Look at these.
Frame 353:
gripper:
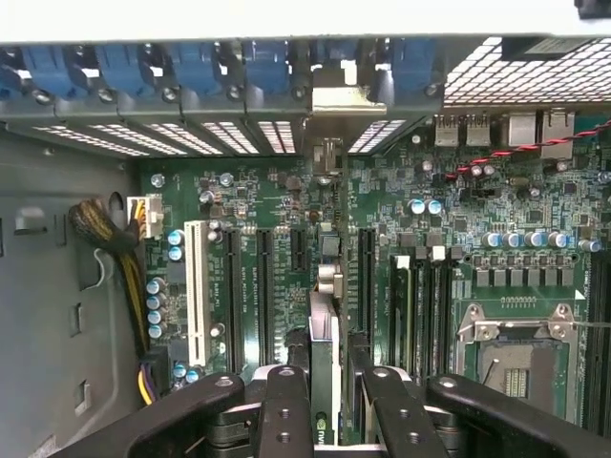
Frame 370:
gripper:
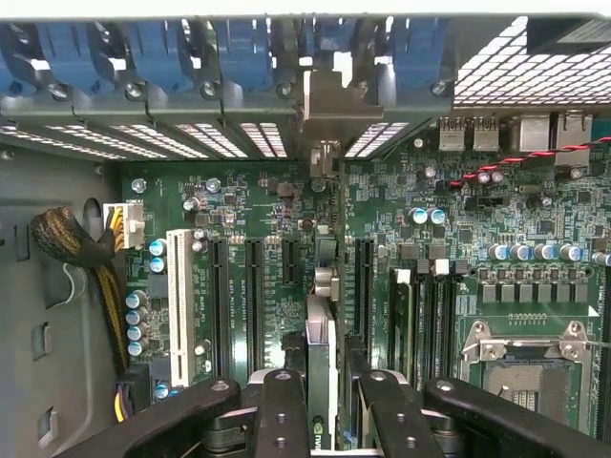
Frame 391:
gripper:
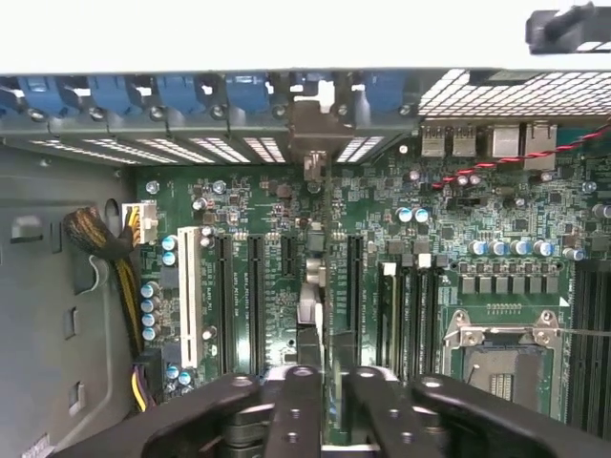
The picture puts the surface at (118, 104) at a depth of 11.5 cm.
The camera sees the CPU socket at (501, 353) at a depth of 23.8 cm.
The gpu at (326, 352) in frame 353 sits 13.2 cm from the camera.
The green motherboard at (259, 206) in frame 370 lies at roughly 21.2 cm from the camera.
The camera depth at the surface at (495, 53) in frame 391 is 8.2 cm.
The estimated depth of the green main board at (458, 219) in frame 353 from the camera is 22.9 cm.
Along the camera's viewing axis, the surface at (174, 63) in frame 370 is 8.8 cm out.
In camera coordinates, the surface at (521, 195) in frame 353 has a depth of 22.7 cm.
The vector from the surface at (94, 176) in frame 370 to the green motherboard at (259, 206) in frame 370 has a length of 8.8 cm.
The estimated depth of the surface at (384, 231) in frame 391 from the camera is 23.6 cm.
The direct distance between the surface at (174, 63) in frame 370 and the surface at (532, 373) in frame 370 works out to 24.1 cm.
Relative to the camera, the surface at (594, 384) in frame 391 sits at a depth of 24.0 cm.
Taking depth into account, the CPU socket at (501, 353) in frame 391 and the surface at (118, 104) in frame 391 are 25.0 cm apart.
